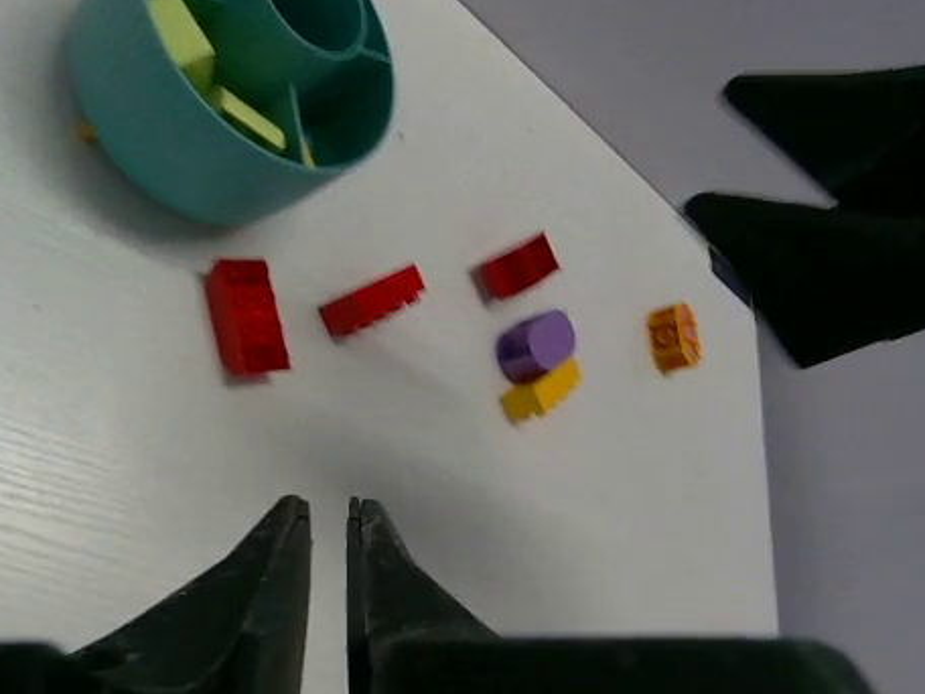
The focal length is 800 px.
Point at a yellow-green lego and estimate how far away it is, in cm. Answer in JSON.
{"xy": [244, 114], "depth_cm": 36.1}
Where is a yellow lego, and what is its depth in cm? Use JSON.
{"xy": [532, 398], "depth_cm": 56.8}
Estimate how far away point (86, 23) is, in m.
0.372
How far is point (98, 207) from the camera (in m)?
0.398
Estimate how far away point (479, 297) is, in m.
0.583
